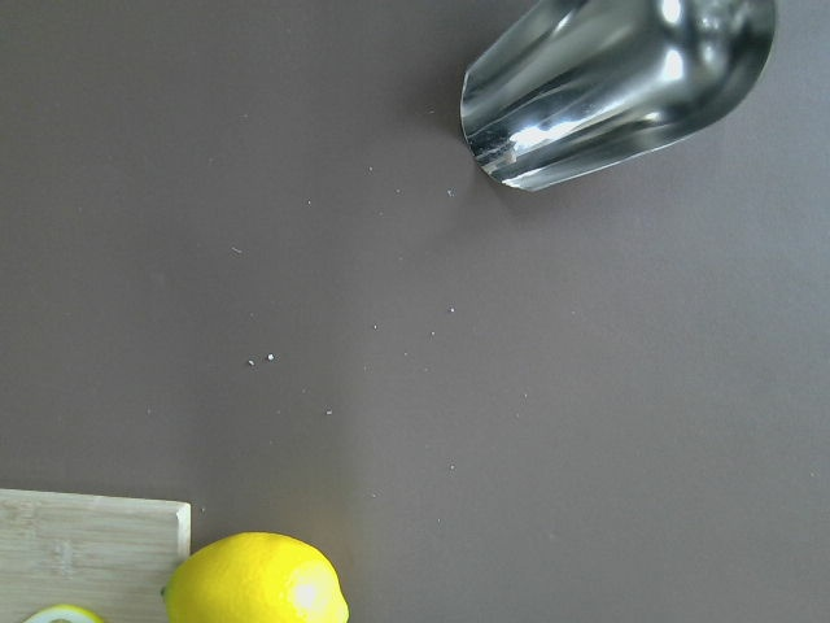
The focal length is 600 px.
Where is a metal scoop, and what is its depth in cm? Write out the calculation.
Location: (589, 85)
Edge pixels: (462, 95), (745, 95)
Size in pixels = 745 - 462 = 283 px
Physical size ≈ 13.5 cm
Distance = focal length * physical size / size in pixels = 600 * 13.5 / 283 = 28.6 cm
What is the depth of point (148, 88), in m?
0.324
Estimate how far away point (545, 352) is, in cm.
33.2
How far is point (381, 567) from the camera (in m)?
0.344
